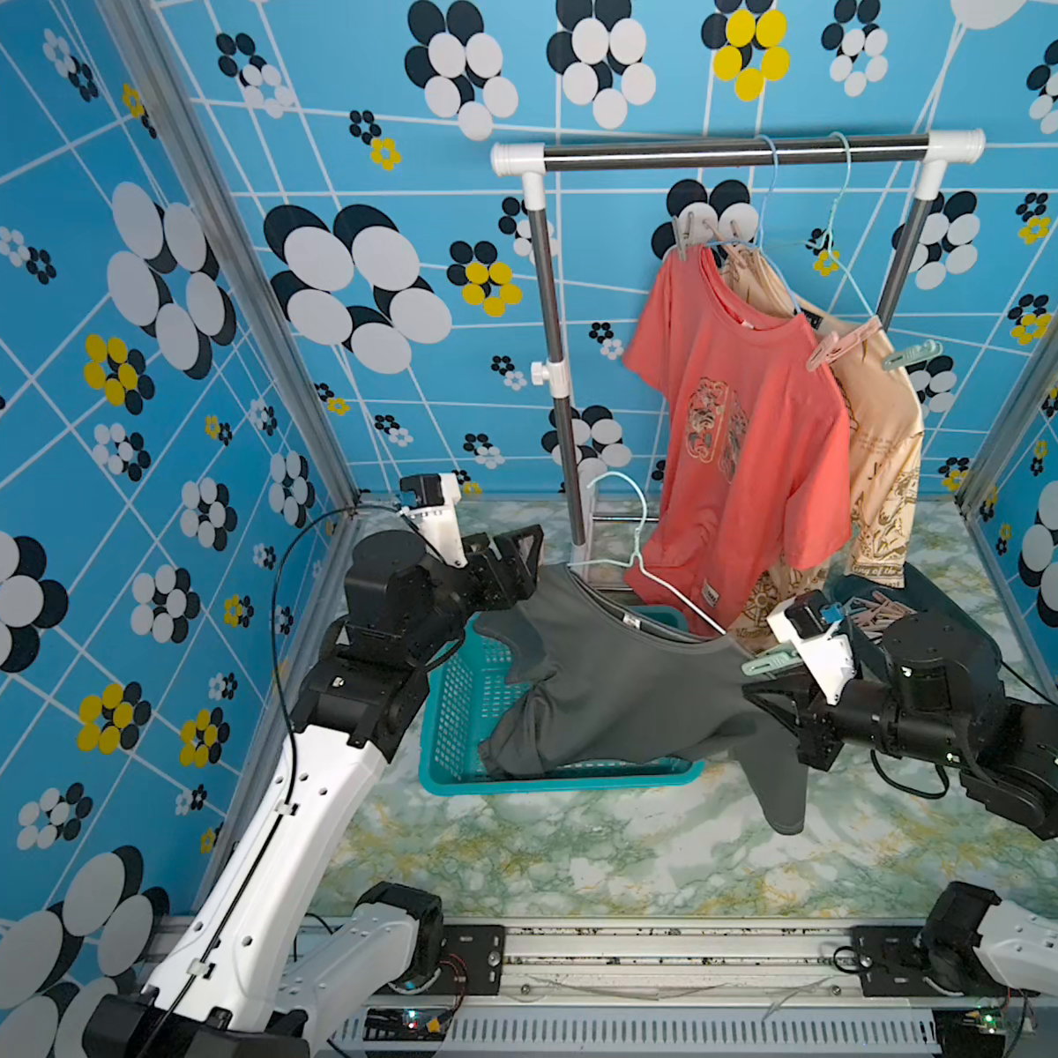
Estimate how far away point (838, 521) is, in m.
0.715
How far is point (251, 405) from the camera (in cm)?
96.8
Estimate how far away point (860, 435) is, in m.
0.708
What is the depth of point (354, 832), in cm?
85.1
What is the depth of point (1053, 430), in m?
1.037
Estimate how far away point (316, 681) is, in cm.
50.3
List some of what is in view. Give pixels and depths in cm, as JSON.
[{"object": "blue wire hanger", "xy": [790, 288], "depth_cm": 77.2}, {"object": "mint green clothespin", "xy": [902, 359], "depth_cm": 62.2}, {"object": "metal clothes rack", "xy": [553, 375], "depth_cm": 82.6}]
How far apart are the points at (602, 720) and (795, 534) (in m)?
0.314
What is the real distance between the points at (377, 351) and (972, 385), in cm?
97.1
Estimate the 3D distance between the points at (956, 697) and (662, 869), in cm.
49.6
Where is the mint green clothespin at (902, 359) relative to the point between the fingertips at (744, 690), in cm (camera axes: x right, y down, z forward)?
14.7, -32.2, -2.2
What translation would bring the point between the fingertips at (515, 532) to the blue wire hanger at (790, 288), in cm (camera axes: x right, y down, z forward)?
31.7, -29.3, 6.4
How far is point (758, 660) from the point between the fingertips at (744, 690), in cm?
4.7
